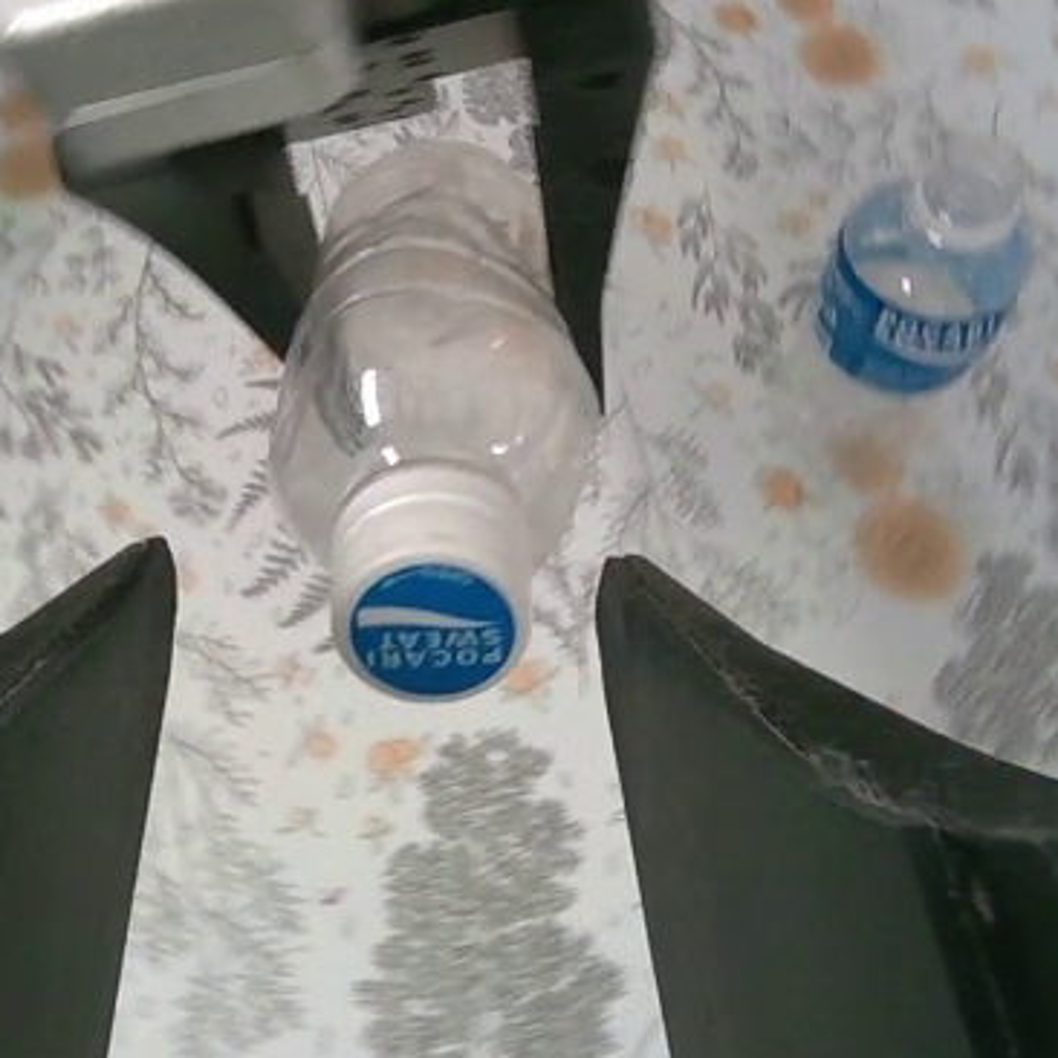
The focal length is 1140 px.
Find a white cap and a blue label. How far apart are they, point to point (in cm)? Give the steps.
White cap: pixel (435, 550), depth ~ 16.1 cm
Blue label: pixel (429, 631), depth ~ 16.5 cm
Offset across the image ~ 1.2 cm
Depth offset = 16.5 - 16.1 = 0.4 cm
Total distance = sqrt(offset across the image**2 + depth offset**2) = sqrt(1.2**2 + 0.4**2) = 1.3 cm
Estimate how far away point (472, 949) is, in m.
0.395
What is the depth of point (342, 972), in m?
0.394
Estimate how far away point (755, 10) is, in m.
0.583
